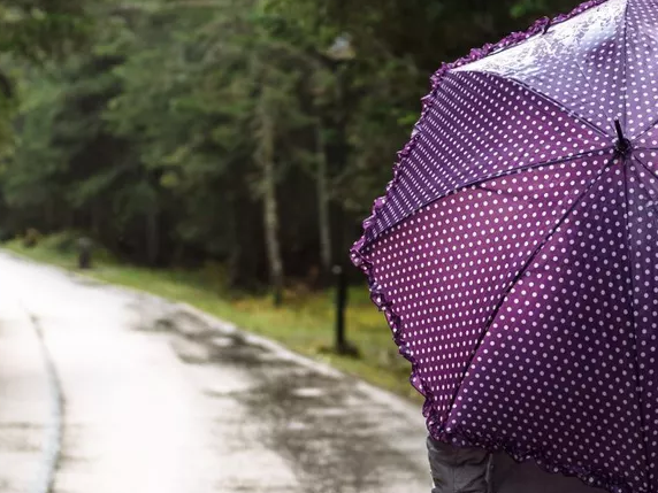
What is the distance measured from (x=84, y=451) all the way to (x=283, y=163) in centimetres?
2406

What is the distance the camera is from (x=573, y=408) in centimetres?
311

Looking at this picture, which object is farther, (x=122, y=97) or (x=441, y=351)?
(x=122, y=97)

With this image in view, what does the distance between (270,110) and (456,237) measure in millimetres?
30294

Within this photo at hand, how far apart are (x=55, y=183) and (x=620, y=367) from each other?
156 feet

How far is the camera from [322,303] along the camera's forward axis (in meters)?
37.8

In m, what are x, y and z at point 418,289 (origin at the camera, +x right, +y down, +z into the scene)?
(0.23, 0.11, 3.41)

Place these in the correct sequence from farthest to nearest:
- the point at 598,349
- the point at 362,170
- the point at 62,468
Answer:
the point at 362,170
the point at 62,468
the point at 598,349

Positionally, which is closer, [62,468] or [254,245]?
[62,468]

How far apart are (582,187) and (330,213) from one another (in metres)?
39.5

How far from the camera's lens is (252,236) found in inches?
1696

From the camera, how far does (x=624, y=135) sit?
2.99 metres

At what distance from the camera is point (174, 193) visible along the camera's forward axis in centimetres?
4486

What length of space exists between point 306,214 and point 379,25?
25.3 metres

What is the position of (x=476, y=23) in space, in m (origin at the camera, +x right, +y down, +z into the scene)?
(1.76, -2.65, 15.91)

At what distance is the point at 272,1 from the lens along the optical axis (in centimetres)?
1766

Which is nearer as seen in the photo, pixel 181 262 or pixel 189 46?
pixel 189 46

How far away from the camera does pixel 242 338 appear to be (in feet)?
82.9

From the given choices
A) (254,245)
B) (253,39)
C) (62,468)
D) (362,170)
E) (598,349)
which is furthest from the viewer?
(254,245)

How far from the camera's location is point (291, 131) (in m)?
37.1

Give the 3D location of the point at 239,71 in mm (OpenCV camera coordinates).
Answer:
(-2276, -4454, 33930)

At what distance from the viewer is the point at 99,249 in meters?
53.3

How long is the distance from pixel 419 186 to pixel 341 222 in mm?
37186
